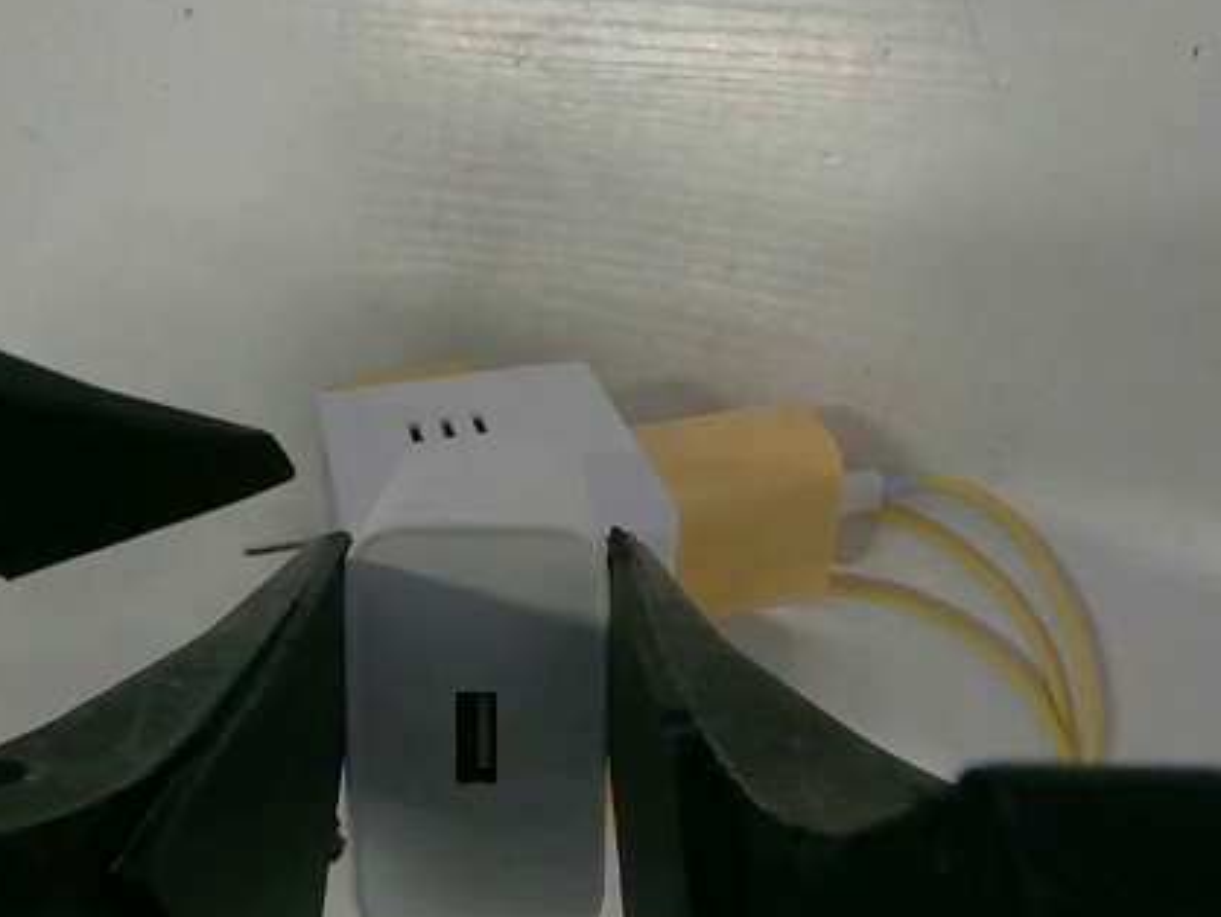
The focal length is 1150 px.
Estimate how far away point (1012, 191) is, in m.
0.237
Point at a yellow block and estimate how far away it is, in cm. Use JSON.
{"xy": [752, 474], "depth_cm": 22.7}
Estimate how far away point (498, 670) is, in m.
0.133
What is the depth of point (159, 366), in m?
0.355
